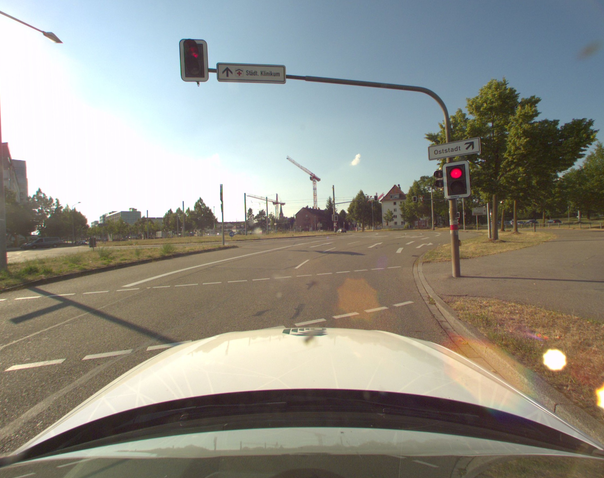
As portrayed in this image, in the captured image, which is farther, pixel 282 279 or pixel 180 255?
pixel 180 255

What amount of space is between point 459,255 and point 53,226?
73.6m

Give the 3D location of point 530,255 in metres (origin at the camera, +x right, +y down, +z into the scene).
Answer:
(8.97, 0.62, 10.62)

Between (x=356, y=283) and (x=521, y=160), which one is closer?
(x=356, y=283)

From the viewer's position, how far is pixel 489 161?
1680cm

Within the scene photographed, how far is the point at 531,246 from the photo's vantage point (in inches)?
546

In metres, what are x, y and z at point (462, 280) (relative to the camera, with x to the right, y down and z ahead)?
(4.22, 1.06, 7.12)

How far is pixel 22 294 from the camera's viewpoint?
684 centimetres

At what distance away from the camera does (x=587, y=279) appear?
20.8 ft

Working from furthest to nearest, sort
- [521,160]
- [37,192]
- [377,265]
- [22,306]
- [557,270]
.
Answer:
[37,192] > [521,160] > [377,265] > [557,270] > [22,306]

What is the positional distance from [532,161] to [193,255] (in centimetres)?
2125

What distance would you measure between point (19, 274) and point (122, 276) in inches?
115

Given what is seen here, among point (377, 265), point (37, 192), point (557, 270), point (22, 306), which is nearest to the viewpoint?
point (22, 306)

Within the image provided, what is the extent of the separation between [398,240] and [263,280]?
19340 millimetres

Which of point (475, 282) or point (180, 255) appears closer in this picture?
point (475, 282)

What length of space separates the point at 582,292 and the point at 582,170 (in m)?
35.2

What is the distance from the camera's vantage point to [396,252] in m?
14.7

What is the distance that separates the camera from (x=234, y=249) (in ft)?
65.7

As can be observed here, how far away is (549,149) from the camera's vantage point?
1380cm

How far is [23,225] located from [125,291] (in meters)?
64.5

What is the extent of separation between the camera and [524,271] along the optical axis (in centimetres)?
757

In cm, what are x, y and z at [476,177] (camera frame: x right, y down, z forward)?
(1000, -347, 1527)

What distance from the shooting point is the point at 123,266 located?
38.0 feet
